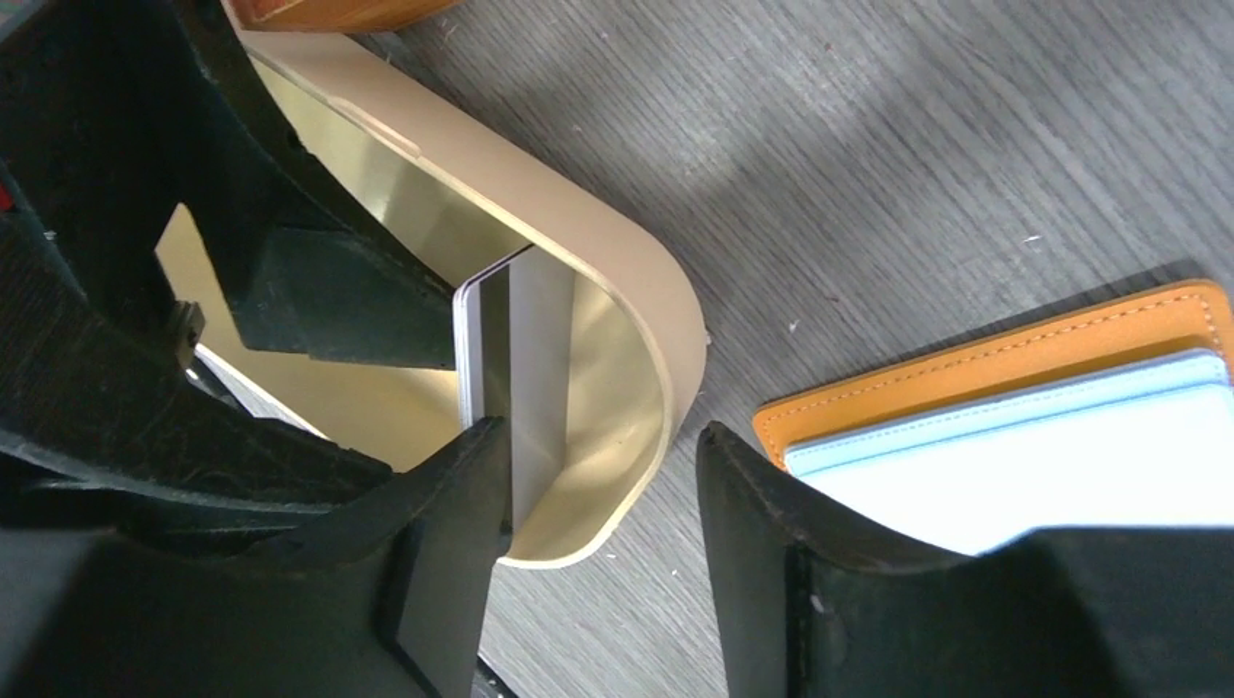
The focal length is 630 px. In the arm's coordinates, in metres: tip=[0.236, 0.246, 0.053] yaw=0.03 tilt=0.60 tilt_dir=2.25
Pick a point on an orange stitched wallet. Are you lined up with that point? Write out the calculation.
Orange stitched wallet: at (1163, 320)
Going straight down, the gripper lands at: (651, 367)
Gap right in the picture ≈ 0.112 m
Gap up in the picture ≈ 0.032 m
Picture right, in the arm's axes = (cos(yaw), sin(yaw)) = (cos(0.03), sin(0.03)) = (1.000, 0.030)
Picture up, in the arm's axes = (-sin(yaw), cos(yaw)) = (-0.030, 1.000)
Move = gap right · picture right + gap up · picture up = 0.112 · (1.000, 0.030) + 0.032 · (-0.030, 1.000) = (0.111, 0.035) m
Goal = tip + move = (0.236, 0.246) + (0.111, 0.035) = (0.347, 0.281) m
Distance to move = √(0.111² + 0.035²) = 0.116 m
Lined up (within 0.02 m)? 0.116 ≥ 0.02, so no
